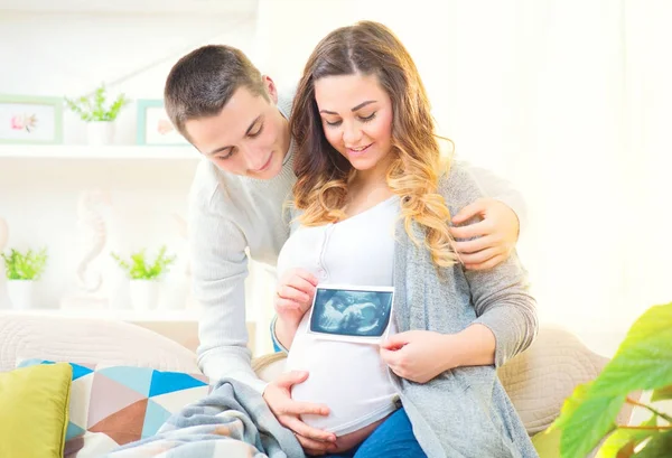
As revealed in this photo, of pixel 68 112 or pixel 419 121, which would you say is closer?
pixel 419 121

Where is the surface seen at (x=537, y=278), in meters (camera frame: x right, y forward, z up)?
(0.59, 2.38, -0.14)

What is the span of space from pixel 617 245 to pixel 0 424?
1.63m

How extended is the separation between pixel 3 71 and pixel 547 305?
2.13m

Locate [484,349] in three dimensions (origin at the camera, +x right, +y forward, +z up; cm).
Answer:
(25, 136, -20)

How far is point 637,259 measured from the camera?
7.22 feet

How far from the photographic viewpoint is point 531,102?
7.82 feet

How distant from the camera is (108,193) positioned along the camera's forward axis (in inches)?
117

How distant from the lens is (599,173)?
228 centimetres

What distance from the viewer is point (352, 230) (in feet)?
5.01

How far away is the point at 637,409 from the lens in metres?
2.12

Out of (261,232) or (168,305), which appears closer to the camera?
(261,232)

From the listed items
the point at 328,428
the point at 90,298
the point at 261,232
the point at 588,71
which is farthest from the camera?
the point at 90,298

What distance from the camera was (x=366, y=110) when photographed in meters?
1.47

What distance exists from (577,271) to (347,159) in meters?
0.97

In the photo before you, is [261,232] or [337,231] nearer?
[337,231]

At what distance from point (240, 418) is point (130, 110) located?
73.5 inches

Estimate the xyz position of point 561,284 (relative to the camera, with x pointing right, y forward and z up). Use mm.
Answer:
(653, 2357, -162)

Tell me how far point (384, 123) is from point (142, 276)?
1602mm

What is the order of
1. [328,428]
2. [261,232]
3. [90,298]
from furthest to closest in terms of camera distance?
[90,298] → [261,232] → [328,428]

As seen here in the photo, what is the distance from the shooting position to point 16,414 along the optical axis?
1.51 meters

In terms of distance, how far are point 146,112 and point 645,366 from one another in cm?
276

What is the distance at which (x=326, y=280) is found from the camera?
151cm
